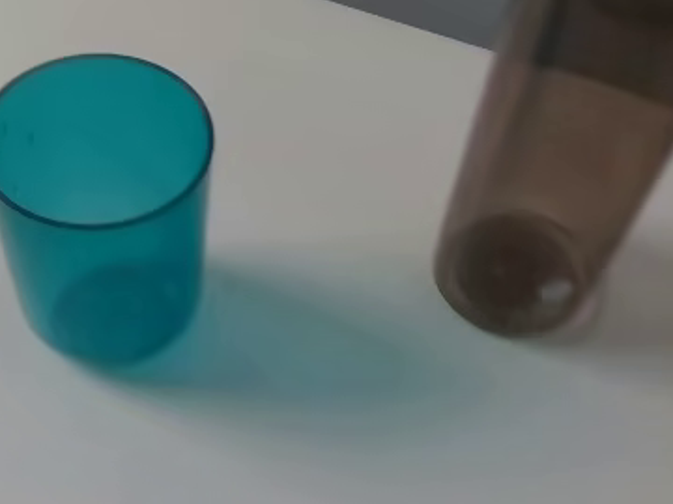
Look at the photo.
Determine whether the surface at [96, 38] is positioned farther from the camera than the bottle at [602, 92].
Yes
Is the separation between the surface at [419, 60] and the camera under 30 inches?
Yes
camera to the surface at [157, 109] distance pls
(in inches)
The photo places the surface at [157, 109] at a depth of 14.9 inches.
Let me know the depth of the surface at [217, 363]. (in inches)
The surface at [217, 363] lies at roughly 16.4 inches from the camera.
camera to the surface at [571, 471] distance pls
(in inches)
The distance between the camera and the surface at [571, 471] comes out to 16.1 inches.
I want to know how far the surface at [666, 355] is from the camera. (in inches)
Looking through the camera, the surface at [666, 355] is about 17.4 inches away.
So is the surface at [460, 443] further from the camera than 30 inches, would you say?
No
